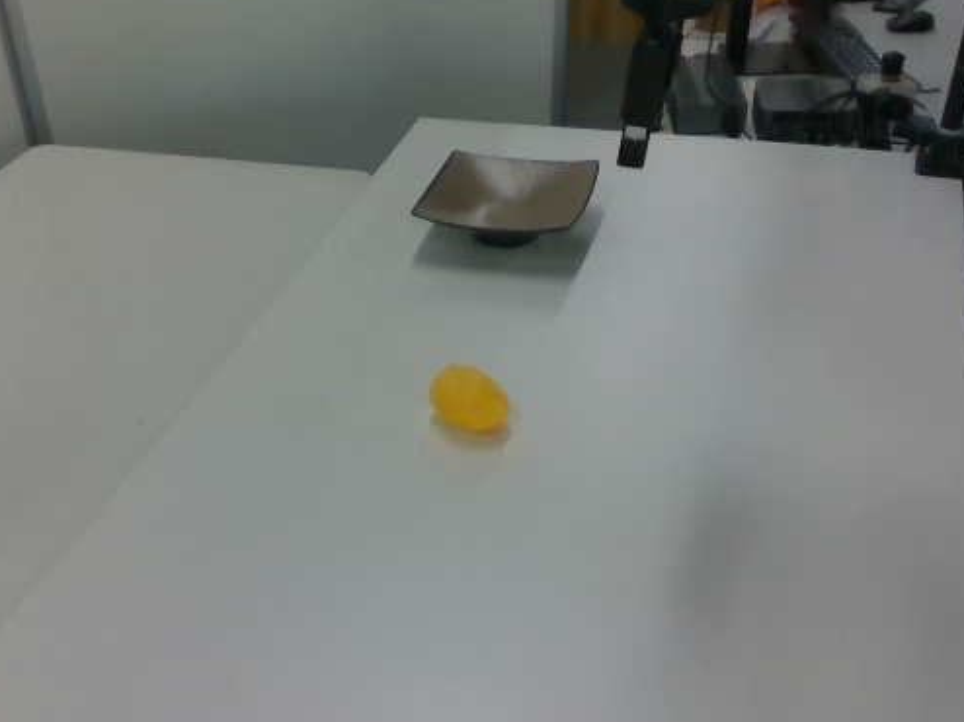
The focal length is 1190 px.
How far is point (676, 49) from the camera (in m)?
0.940
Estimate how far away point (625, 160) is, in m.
0.965
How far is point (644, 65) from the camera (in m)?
0.906
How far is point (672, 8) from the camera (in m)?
0.910
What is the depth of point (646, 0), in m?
0.913
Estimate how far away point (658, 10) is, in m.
0.912
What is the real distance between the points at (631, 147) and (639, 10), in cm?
10.3
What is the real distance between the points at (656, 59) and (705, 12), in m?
0.062
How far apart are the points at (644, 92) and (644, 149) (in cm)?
4.4
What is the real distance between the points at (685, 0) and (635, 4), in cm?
3.8
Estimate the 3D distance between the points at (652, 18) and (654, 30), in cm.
0.9
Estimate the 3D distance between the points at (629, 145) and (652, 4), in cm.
10.6
